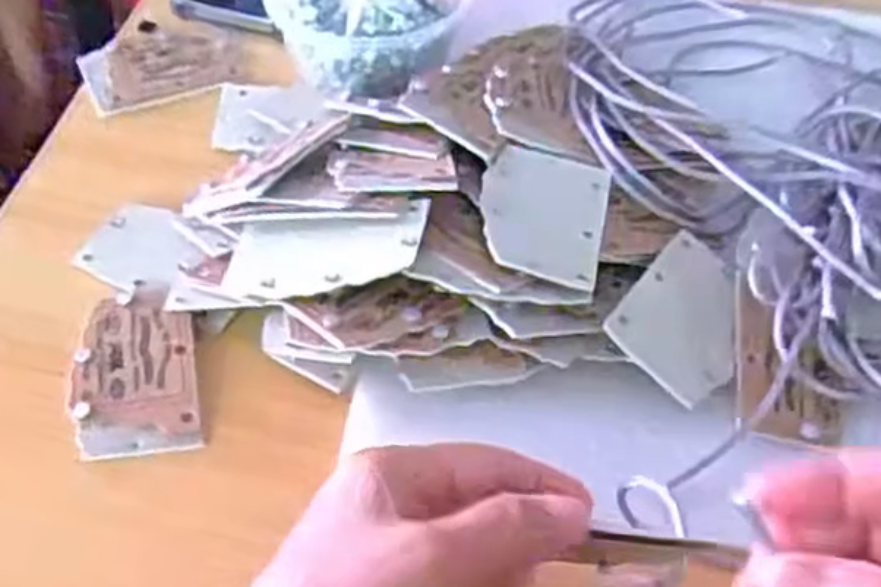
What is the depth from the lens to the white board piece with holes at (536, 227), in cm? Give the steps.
Opposite edges: (477, 203), (603, 238)
True size across the line of sight ≈ 5.8 cm
Apparent size = √((603 - 477)² + (238 - 203)²) = 131 px
Focal length ≈ 980 px
Depth = focal length · true size / apparent size = 980 · 5.8 / 131 = 43.4 cm
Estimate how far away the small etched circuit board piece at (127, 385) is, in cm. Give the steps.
Opposite edges: (138, 288), (137, 456)
True size across the line of sight ≈ 7.4 cm
Apparent size = √((138 - 137)² + (456 - 288)²) = 168 px
Depth = focal length · true size / apparent size = 980 · 7.4 / 168 = 43.2 cm
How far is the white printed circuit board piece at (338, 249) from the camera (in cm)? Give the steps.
Opposite edges: (227, 266), (422, 237)
True size across the line of sight ≈ 8.5 cm
Apparent size = √((422 - 227)² + (266 - 237)²) = 197 px
Depth = focal length · true size / apparent size = 980 · 8.5 / 197 = 42.3 cm
